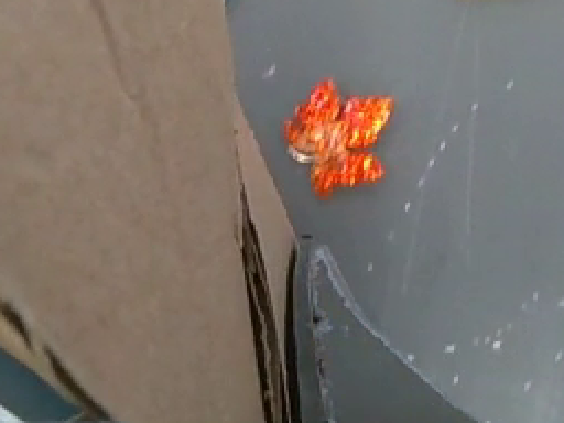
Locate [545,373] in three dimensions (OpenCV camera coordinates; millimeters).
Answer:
(97, 59, 320)

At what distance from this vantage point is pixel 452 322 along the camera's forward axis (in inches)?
12.98

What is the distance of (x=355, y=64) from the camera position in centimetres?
35.3

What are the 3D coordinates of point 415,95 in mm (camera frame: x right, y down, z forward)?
(54, -47, 346)

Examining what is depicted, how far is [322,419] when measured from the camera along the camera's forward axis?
80 millimetres

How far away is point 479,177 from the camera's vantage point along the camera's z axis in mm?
336

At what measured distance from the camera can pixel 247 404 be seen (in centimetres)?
8.6

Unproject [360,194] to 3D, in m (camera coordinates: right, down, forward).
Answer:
(0.031, -0.007, 0.344)

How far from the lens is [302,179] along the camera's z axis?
0.349 metres

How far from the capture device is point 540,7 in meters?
0.341

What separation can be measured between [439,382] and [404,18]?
0.478 ft

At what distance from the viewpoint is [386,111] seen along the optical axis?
33.8cm

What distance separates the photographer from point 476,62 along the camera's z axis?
0.343m
